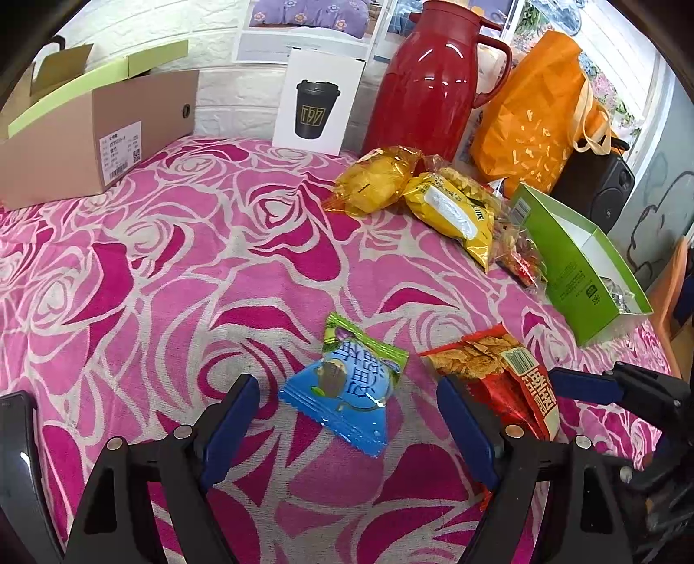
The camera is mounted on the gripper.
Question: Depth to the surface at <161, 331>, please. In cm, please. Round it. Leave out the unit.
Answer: 12

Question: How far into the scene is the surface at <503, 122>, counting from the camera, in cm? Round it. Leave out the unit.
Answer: 27

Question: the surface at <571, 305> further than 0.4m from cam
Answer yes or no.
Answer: No

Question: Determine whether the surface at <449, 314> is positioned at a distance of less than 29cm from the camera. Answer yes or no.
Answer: Yes

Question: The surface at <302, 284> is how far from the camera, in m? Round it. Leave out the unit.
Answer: 0.16

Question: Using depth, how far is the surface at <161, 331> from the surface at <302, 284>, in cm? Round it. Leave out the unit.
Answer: 9

